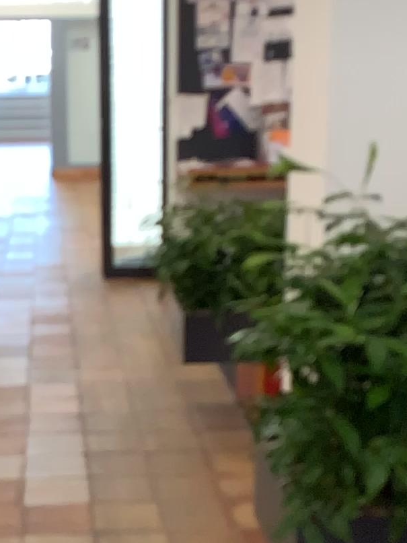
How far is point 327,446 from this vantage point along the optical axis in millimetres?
2554

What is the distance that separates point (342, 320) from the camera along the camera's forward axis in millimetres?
2595

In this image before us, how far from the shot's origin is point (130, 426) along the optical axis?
4.52m

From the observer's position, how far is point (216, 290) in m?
4.50

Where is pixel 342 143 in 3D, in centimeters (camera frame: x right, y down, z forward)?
(43, -40, 337)

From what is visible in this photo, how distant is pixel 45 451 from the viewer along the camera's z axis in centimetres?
425

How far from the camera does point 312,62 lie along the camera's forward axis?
11.0 ft

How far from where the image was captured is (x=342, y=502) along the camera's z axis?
8.17 feet

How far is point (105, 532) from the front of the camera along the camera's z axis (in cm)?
358

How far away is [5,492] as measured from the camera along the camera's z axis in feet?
12.7
